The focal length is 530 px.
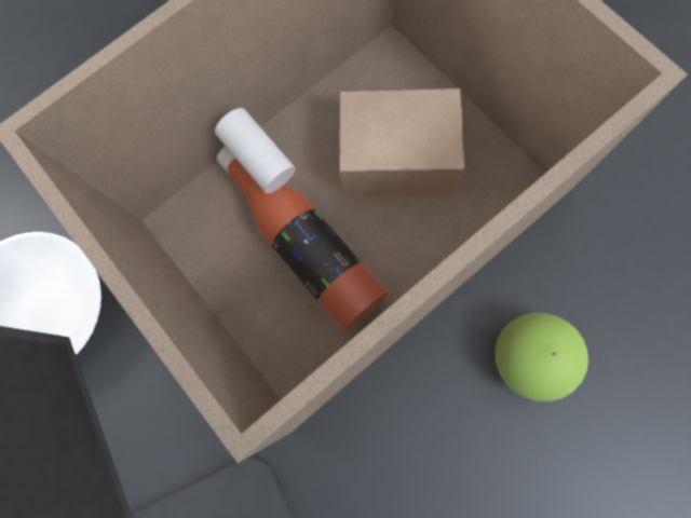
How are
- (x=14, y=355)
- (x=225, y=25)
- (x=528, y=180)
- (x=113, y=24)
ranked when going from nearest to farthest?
1. (x=14, y=355)
2. (x=225, y=25)
3. (x=528, y=180)
4. (x=113, y=24)

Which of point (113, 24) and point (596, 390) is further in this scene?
point (113, 24)

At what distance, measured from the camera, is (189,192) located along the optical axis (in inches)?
23.72

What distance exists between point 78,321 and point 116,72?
0.29 metres

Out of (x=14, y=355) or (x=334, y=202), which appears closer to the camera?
(x=14, y=355)

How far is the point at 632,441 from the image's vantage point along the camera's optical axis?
0.52m

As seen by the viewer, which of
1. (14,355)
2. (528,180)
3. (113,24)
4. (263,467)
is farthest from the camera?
(113,24)

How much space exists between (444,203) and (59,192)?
37.5cm

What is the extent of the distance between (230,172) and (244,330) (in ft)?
0.56

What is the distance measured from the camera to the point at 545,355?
1.539 ft

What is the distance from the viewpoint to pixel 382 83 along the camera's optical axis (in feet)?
2.04

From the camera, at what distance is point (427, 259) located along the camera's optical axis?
570 mm

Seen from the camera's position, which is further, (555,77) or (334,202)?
(334,202)

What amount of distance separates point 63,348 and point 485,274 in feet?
1.33

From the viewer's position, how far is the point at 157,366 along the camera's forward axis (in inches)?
22.12

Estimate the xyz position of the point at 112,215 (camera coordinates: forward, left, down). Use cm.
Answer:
(47.7, 21.0, -3.9)

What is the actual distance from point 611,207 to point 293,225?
346 mm

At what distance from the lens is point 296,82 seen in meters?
0.59

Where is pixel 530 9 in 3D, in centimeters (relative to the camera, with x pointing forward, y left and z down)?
(43.2, -15.1, -20.4)

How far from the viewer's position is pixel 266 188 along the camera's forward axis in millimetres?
514

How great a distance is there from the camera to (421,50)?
62.2 centimetres

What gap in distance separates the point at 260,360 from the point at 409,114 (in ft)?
0.97

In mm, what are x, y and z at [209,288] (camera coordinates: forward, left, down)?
(575, 148, 32)
